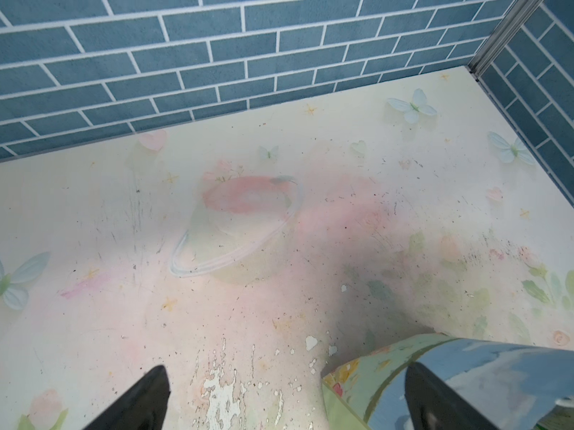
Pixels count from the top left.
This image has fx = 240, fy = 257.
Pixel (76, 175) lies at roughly 44.4 cm from the camera.
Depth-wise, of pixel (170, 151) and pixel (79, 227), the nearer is pixel (79, 227).
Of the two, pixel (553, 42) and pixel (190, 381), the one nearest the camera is pixel (190, 381).
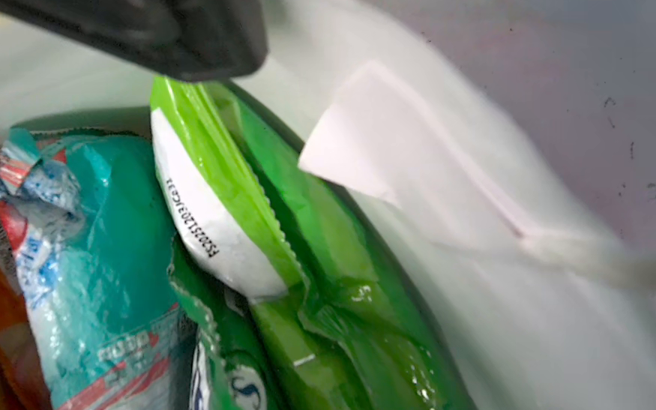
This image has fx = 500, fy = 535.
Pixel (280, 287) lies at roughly 13.4 cm from the camera.
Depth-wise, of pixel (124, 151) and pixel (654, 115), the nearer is pixel (124, 151).
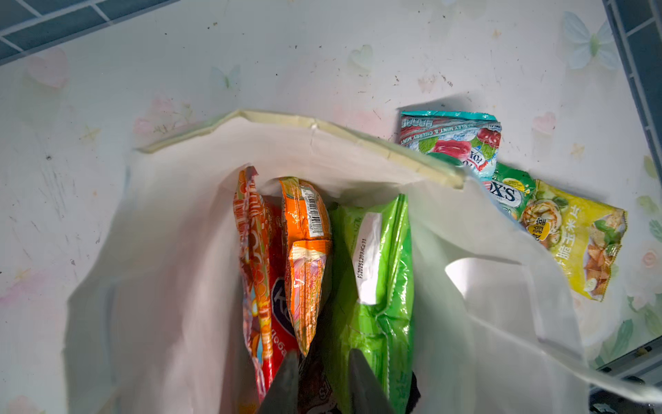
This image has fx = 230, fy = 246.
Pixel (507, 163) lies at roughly 34.7 cm from the camera.
